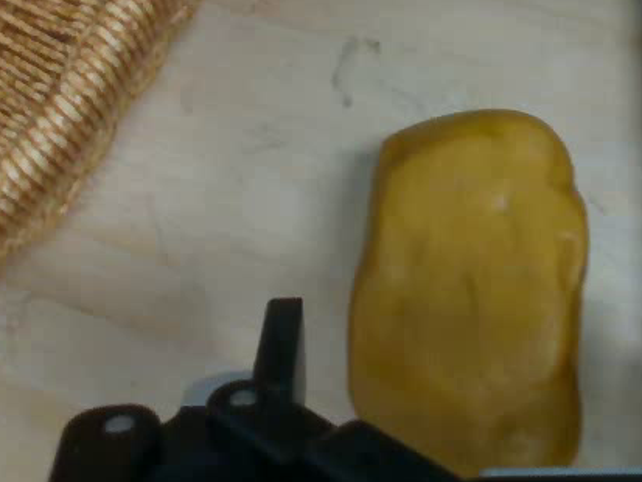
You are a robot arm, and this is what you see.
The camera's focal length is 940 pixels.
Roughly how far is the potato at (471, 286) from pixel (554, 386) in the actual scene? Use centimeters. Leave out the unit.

2.8

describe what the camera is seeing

A yellow-brown, potato-like object lies on a pale wood-like surface, with a black gripper at the bottom edge and part of a tan woven item in the top left corner.

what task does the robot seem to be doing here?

Probably reaching to pick something up

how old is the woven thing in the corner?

Can't tell from a photo

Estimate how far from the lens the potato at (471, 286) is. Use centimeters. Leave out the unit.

20.7

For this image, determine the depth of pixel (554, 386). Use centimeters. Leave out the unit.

20.3

